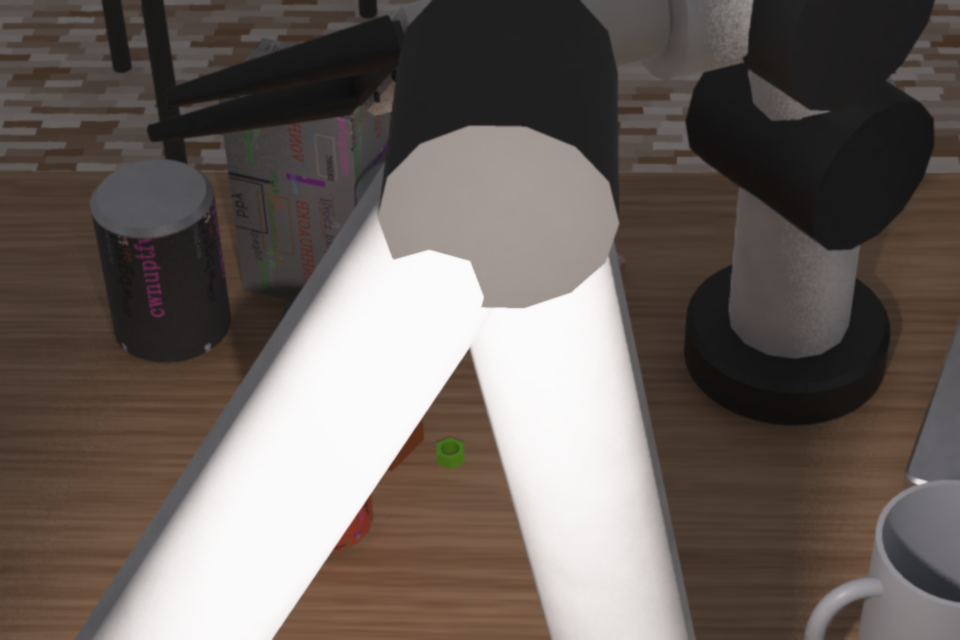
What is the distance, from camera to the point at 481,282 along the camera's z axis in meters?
0.61

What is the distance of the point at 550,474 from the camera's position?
0.68 metres

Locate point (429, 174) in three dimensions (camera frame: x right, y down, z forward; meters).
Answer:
(-0.014, -0.042, 0.582)

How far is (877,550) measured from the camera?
3.311ft

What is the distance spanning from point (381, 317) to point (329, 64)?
0.23 metres

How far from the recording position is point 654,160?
2796 mm

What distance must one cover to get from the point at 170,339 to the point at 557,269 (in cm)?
67.8

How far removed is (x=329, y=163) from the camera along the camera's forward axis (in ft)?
3.99

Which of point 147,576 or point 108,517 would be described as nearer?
point 147,576

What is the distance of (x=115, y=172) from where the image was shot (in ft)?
4.04

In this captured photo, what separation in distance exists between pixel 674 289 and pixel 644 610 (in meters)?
0.59

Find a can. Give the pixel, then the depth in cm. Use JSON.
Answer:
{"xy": [162, 260], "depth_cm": 120.5}

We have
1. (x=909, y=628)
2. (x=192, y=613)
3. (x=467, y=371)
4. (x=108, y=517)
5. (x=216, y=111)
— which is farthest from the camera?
(x=467, y=371)

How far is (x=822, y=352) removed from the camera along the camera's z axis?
3.973 ft

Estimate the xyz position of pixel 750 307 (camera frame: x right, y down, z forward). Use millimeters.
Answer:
(160, -7, 1198)

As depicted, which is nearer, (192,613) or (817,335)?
(192,613)

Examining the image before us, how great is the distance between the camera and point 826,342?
1.21 m

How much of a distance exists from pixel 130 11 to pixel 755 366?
2.08m
